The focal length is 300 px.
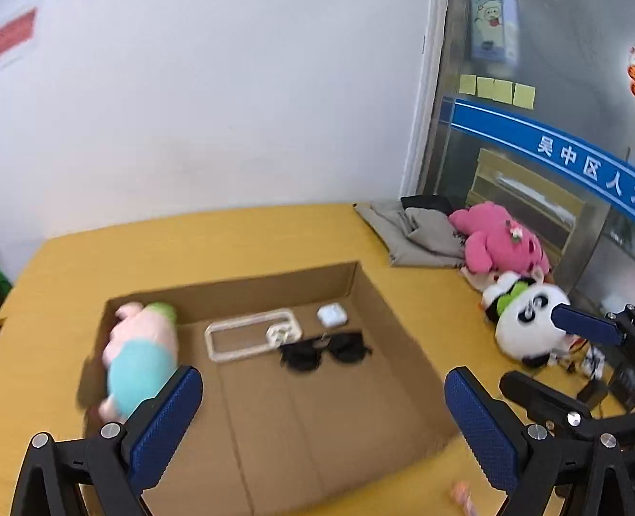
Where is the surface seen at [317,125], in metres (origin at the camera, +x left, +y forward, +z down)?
(0.002, 0.833, -0.403)

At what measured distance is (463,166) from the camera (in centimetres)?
94.4

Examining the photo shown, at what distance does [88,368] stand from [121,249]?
1.531ft

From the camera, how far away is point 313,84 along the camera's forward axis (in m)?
0.754

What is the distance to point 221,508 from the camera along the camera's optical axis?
0.749ft

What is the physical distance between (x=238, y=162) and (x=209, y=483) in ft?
2.567

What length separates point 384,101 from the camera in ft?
2.814

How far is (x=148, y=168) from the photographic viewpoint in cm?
70.9

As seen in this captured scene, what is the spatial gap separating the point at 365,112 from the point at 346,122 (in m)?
0.076

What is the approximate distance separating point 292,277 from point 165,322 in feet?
0.723

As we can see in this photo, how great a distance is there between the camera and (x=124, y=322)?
1.106 ft

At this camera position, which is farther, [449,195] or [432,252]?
[449,195]

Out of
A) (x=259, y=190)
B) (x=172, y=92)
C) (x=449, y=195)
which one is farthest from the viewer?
(x=449, y=195)

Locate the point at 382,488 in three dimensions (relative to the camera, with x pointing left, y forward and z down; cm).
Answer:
(-7.8, 27.0, 27.8)

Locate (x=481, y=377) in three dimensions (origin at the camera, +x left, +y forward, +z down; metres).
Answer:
(-0.285, 0.423, 0.203)

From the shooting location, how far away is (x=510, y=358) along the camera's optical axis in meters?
0.463

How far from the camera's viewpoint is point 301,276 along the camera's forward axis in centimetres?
50.0

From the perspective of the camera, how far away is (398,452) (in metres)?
0.310

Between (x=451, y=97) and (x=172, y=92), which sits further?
(x=451, y=97)

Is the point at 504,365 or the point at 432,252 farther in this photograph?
the point at 432,252

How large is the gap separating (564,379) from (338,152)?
88.7cm

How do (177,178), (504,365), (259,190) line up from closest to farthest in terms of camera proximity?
(504,365) < (177,178) < (259,190)

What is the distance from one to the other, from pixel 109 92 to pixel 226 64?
32.6 centimetres
